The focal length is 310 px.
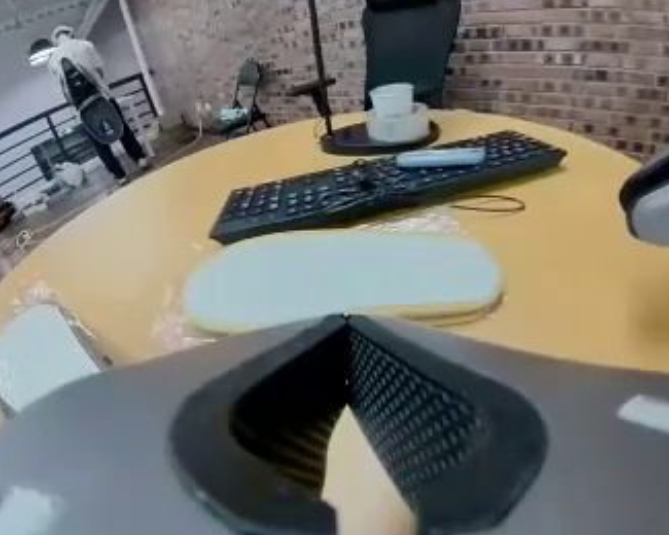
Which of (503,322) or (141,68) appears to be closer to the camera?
(503,322)

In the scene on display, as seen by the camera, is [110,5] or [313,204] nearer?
[313,204]

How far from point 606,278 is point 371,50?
1.349 metres

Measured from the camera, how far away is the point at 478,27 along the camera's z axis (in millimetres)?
1056

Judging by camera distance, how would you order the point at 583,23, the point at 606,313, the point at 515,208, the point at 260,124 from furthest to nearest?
the point at 260,124
the point at 583,23
the point at 515,208
the point at 606,313

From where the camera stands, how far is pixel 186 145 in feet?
11.007

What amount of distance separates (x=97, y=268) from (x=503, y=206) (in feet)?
1.770

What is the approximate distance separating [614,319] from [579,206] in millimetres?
150

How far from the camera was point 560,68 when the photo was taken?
97.6 cm

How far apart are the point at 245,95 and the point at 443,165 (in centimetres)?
264.3

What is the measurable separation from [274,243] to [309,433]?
0.777ft

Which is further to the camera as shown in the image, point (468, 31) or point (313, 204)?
point (468, 31)

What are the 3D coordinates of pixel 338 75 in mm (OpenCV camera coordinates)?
(23, -1233, 1740)

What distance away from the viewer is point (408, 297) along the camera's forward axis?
24.6 cm

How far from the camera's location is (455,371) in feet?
0.234

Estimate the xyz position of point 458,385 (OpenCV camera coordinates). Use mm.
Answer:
(26, 27, 66)

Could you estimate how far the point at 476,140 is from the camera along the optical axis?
0.399m

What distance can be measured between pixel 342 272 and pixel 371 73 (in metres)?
1.285

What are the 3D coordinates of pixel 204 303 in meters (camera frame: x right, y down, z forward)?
(-0.115, 0.036, 0.276)

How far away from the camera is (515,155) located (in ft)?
1.109

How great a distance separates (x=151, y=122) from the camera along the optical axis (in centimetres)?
376.9

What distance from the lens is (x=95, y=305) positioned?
0.339 m

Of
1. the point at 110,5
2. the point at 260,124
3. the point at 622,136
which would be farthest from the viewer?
the point at 110,5
